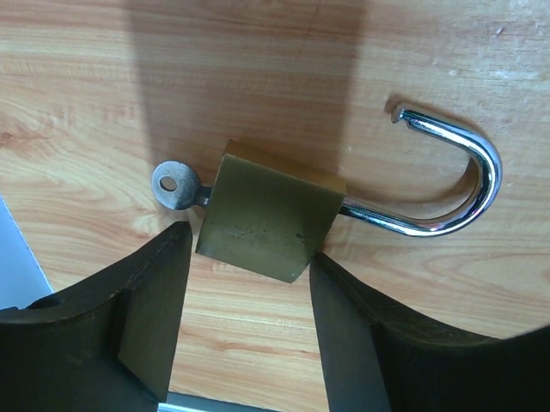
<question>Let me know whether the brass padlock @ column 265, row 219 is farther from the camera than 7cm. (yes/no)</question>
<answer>yes</answer>
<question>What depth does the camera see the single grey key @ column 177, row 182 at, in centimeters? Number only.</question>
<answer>12.9</answer>
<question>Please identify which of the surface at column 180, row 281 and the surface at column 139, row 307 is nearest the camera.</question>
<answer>surface at column 139, row 307</answer>
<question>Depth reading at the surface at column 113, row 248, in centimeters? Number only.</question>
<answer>16.4</answer>
